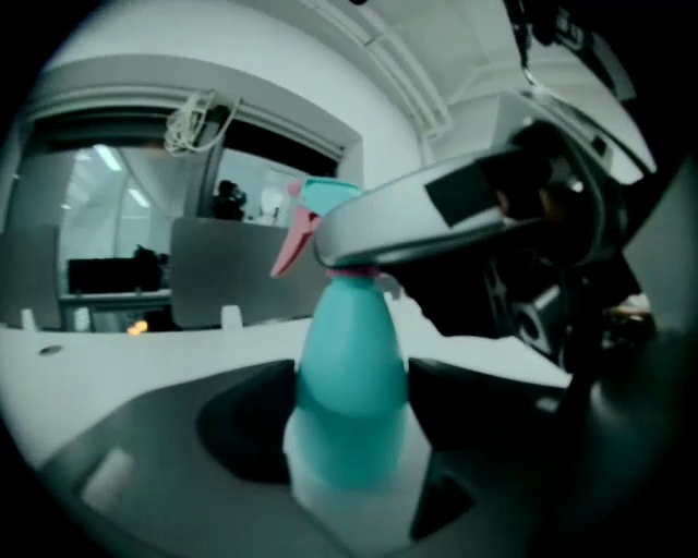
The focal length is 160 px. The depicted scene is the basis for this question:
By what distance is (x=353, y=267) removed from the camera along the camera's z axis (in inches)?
3.51

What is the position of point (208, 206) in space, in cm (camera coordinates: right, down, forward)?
(-67.0, -34.9, 59.5)

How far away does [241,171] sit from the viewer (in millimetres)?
819

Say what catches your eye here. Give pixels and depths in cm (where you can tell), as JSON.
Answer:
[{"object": "teal spray bottle", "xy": [349, 370], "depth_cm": 5.1}, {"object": "pink trigger", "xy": [288, 242]}]

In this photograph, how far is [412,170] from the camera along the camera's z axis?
138.0 cm

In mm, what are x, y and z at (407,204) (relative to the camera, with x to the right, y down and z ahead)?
(25, -33, 66)

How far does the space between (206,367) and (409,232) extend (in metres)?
0.292

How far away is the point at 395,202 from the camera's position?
68mm

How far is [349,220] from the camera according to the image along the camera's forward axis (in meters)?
0.079

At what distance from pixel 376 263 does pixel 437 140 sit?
2649 millimetres

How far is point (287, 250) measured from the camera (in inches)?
4.68

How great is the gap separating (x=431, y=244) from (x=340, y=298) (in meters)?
0.057

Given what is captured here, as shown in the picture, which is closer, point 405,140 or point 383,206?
point 383,206

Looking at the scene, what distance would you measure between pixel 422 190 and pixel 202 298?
0.418 m

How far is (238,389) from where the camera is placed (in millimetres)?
37

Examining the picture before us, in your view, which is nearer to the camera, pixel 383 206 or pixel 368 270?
pixel 383 206

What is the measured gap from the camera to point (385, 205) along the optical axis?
0.230 feet

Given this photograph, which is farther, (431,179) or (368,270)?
(368,270)
